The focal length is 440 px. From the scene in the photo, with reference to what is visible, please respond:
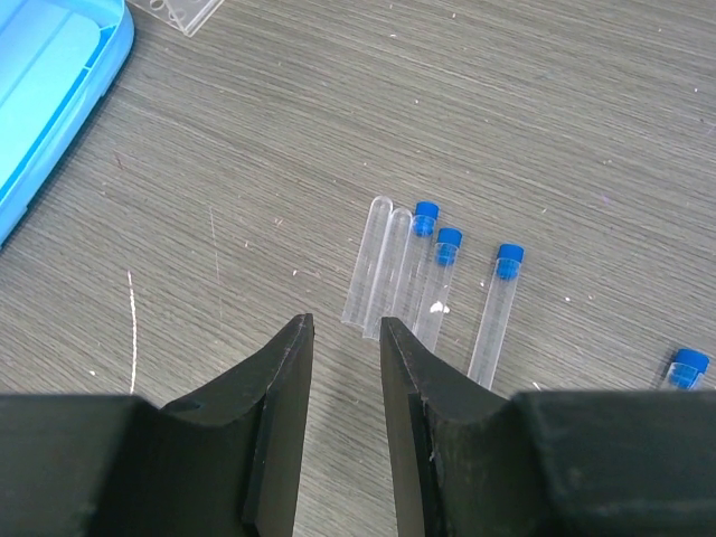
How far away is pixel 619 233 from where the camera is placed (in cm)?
23.8

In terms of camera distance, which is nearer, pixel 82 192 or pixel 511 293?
pixel 511 293

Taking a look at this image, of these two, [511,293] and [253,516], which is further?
[511,293]

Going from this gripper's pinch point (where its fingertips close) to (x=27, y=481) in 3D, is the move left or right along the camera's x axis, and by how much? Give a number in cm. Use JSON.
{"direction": "left", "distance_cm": 2.1}

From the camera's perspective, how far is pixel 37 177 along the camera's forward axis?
10.70 inches

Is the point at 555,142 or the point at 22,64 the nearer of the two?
the point at 555,142

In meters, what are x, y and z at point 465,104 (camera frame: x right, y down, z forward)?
(0.070, -0.104, 0.269)

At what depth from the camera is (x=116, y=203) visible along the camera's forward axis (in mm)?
276

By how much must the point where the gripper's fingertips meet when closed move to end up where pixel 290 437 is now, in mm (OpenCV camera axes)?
(-11, 18, -55)

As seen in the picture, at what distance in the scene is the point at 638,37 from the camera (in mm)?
269

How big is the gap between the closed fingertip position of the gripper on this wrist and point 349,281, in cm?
9.8

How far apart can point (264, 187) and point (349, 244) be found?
2.56 inches

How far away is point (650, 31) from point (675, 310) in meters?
0.176

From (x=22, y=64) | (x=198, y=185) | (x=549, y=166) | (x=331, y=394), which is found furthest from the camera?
(x=22, y=64)

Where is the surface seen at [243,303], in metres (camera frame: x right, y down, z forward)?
(-0.062, 0.017, 0.249)

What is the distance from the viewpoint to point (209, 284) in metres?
0.254

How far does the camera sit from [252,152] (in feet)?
0.904

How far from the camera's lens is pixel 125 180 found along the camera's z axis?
0.918ft

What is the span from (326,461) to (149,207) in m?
0.184

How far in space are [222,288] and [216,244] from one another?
0.090 feet

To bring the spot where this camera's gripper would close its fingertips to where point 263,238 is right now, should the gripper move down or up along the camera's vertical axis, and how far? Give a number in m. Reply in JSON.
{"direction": "up", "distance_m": 0.038}

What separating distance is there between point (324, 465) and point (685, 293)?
8.10 inches

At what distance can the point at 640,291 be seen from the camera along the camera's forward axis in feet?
0.749

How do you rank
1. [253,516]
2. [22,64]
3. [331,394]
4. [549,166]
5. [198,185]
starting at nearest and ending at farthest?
[253,516] → [331,394] → [549,166] → [198,185] → [22,64]

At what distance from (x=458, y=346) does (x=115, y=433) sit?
212 mm

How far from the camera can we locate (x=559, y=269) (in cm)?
23.6

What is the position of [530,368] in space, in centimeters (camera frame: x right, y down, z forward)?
(9.1, 4.9, 22.4)
